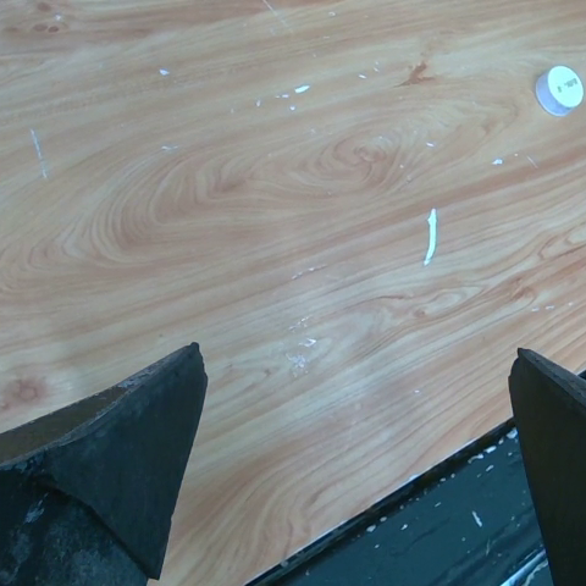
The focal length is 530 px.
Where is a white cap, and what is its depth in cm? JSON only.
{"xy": [559, 86], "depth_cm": 33.9}
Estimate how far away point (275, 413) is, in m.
0.25
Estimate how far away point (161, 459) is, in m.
0.12
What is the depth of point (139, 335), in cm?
23.3
